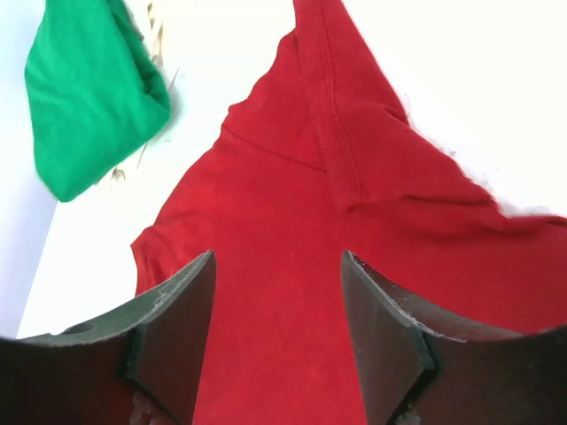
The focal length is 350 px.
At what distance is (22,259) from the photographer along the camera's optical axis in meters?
0.547

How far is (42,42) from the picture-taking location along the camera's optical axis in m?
0.385

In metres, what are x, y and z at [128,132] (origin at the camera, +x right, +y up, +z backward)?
(-0.145, 0.076, -0.325)

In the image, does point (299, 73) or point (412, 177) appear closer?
point (412, 177)

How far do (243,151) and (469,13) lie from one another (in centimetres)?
18.0

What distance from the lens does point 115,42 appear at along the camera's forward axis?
325 millimetres

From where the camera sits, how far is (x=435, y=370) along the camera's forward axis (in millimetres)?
59

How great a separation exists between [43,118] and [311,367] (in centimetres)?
37.9

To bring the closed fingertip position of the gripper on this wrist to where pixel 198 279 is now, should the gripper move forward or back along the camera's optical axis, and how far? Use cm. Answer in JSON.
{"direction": "back", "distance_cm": 3.1}

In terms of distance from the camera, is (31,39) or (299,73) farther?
(31,39)

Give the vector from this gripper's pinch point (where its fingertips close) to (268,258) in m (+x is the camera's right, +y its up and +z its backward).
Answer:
(-0.008, -0.014, -0.119)

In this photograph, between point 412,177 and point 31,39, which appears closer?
point 412,177

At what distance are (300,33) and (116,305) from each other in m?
0.336

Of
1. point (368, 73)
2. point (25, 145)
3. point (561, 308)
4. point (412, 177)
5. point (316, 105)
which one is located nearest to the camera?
point (561, 308)

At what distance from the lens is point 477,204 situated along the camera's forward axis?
7.45 inches

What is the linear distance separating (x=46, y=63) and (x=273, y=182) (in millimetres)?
317

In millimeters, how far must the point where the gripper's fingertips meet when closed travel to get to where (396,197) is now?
103

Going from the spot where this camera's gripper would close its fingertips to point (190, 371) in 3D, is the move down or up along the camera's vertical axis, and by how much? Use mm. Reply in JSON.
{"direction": "down", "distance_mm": 29}

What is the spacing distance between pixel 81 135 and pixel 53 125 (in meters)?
0.051

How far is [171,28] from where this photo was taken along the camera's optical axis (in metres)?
0.357

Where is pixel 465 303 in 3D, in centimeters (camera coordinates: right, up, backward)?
(10.1, -5.0, -19.0)

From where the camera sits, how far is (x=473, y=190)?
0.617ft

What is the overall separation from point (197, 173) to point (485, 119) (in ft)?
0.760

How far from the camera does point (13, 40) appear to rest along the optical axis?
42.6 centimetres

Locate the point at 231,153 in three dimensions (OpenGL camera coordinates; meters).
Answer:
(-0.043, 0.051, -0.296)

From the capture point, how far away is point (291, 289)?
255 mm

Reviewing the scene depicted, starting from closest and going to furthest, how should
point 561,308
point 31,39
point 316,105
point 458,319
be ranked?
point 458,319 → point 561,308 → point 316,105 → point 31,39
